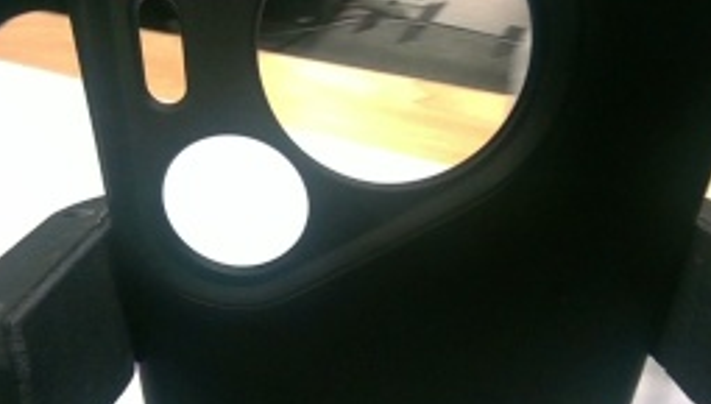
straight-line distance the point at (174, 321) to the point at (681, 129) (metres) = 0.07
the point at (425, 43) minus the phone case located at (425, 252) depth (metres) = 1.60
the phone case located at (425, 252) to the point at (550, 196) dist (metres) = 0.02
the point at (550, 196) z distance from camera (metres) = 0.08
range the point at (486, 193) to the point at (425, 43) (metres) = 1.67
